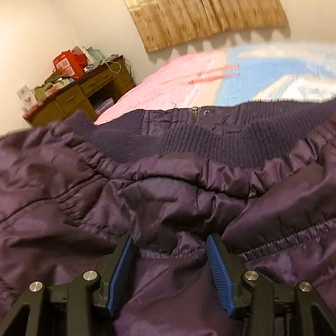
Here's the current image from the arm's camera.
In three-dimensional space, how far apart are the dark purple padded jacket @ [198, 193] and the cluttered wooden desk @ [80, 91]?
165.7 cm
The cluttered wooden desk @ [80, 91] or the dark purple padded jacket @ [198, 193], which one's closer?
the dark purple padded jacket
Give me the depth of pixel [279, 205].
8.8 cm
